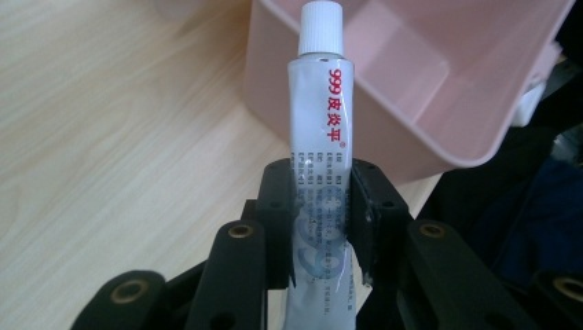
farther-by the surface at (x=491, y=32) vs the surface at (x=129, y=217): 6 centimeters.
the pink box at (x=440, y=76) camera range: 33 centimeters.
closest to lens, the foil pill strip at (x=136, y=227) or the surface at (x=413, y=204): No foil pill strip in view.
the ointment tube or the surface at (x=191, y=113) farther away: The surface at (x=191, y=113).
